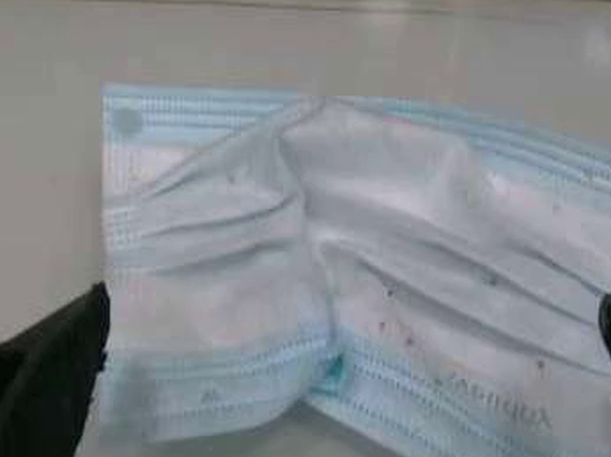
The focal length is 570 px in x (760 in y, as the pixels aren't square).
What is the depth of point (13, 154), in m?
0.196
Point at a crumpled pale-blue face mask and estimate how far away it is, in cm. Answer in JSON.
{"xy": [388, 310], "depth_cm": 14.4}
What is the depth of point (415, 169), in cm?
16.0
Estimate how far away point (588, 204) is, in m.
0.159
